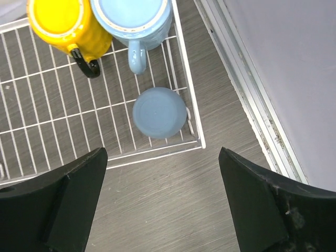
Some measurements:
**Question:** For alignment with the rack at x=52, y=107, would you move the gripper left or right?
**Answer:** left

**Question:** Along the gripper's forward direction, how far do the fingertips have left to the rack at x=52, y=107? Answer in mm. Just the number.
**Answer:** 203

